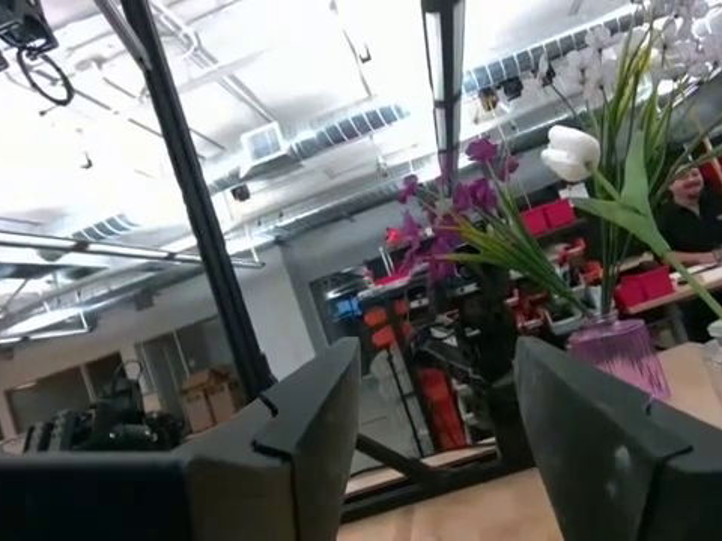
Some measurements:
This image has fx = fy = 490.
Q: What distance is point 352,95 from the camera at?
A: 12.8 feet
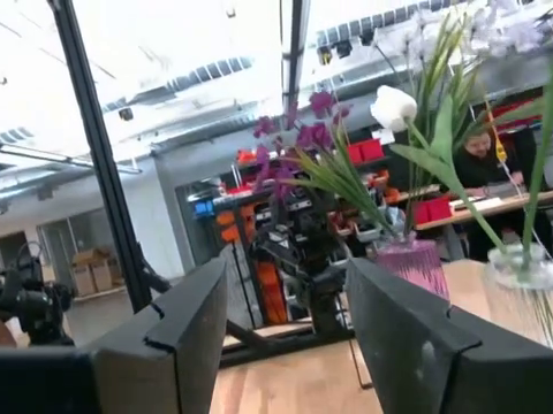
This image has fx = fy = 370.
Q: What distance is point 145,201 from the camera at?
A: 16.6 feet
